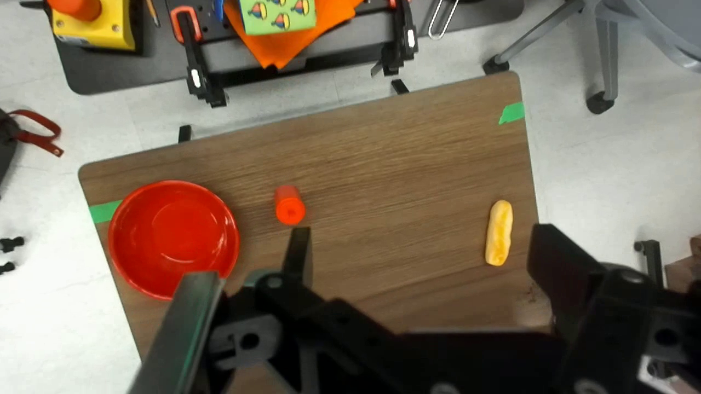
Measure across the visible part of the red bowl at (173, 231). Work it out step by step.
Actual size ≈ 15.7 cm
Edge pixels: (112, 259), (231, 213)
Size in the image = sqrt((231 - 112)^2 + (259 - 213)^2) = 128 px
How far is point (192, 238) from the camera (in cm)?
56.0
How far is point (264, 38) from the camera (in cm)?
49.9
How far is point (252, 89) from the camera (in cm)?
121.5
